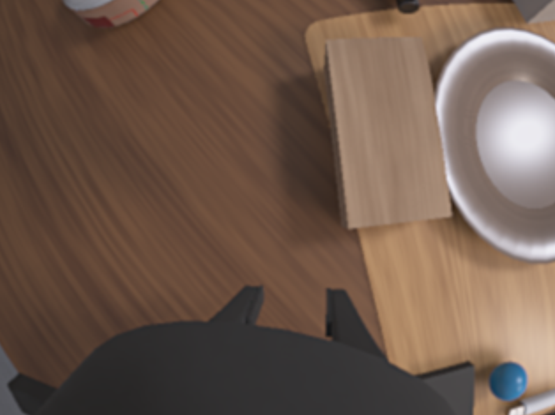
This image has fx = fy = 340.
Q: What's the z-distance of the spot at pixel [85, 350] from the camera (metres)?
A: About 0.194 metres.
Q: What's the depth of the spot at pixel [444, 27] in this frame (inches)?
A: Maybe 6.9 inches.
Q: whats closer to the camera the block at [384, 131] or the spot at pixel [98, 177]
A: That's the block at [384, 131].
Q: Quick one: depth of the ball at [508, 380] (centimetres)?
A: I'd say 14.4 centimetres.
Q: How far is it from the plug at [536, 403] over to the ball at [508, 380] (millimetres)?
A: Estimated: 51 millimetres.
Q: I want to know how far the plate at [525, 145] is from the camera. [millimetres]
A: I'd say 163 millimetres.
